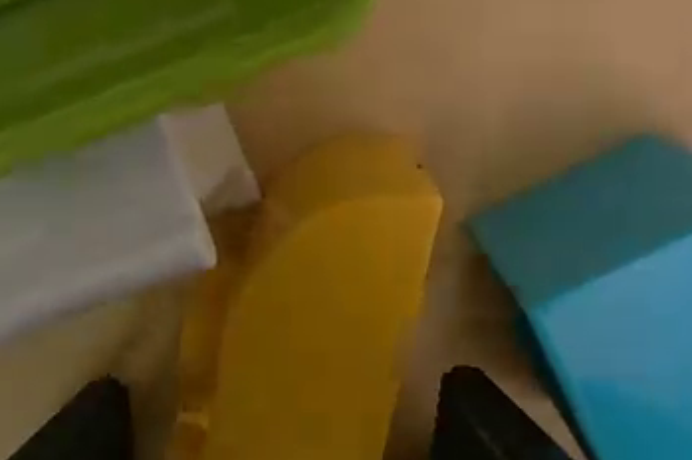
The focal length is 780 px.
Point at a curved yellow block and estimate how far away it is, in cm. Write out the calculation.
Location: (316, 345)
Opposite edges: (219, 353), (398, 398)
Span in the image = √((398 - 219)² + (398 - 353)²) = 185 px
Real span ≈ 2.0 cm
Depth = focal length · real span / span in the image = 780 · 2.0 / 185 = 8.4 cm
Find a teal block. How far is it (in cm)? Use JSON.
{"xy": [673, 316], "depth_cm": 8.0}
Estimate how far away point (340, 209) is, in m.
0.079
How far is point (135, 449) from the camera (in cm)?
10.5
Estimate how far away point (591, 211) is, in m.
0.090
